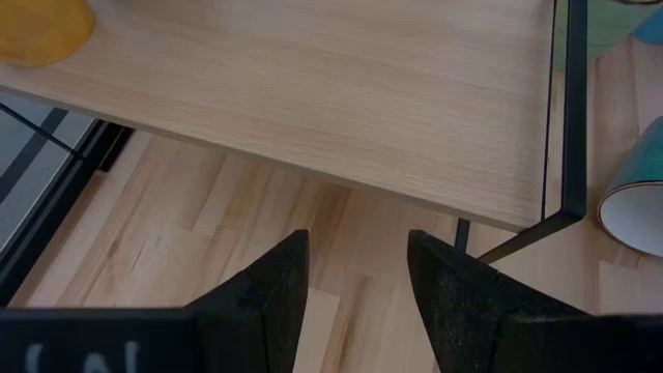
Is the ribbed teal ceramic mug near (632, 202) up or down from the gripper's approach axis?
down
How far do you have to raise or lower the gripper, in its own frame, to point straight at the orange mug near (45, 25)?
3.2 inches up
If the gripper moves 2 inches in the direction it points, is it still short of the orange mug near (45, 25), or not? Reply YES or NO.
YES
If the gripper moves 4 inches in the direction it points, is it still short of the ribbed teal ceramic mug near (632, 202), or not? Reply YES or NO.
YES
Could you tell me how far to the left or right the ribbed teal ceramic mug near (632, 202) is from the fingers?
10.3 inches right
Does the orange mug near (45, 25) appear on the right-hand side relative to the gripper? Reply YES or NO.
NO
